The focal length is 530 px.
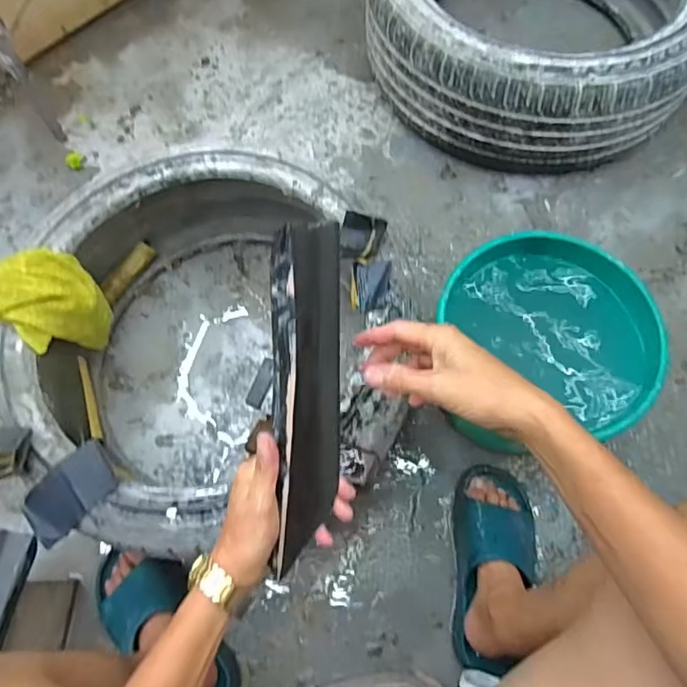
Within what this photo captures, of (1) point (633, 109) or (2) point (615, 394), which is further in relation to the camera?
(1) point (633, 109)

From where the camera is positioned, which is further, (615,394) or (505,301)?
(505,301)

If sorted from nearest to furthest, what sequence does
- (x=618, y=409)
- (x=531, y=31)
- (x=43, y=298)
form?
(x=618, y=409), (x=43, y=298), (x=531, y=31)

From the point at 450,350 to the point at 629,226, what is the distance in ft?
2.547

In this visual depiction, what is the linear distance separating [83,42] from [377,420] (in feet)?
3.806

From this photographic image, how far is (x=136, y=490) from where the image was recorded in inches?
25.33

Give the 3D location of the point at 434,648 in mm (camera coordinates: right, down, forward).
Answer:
(126, 415, 765)

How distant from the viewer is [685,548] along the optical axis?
33.0 centimetres

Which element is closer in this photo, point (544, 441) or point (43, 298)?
point (544, 441)

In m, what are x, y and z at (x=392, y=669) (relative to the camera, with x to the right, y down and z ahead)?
(0.067, 0.439, 0.760)

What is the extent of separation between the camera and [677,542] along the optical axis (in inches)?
13.01

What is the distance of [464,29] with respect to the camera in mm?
835

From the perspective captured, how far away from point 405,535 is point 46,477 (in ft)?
1.622

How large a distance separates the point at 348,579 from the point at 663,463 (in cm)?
51.2

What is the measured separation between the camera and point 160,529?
618 millimetres

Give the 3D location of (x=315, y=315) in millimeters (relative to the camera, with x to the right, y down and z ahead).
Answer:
(-22, -23, 418)

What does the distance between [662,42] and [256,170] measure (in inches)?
27.84

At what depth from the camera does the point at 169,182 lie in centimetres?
79.8

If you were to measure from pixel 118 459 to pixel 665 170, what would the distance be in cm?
114.0

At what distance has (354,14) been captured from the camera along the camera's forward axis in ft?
3.853

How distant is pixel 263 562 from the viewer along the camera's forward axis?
17.45 inches

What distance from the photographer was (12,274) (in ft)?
2.334

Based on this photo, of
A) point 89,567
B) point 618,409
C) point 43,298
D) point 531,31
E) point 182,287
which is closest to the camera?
point 618,409
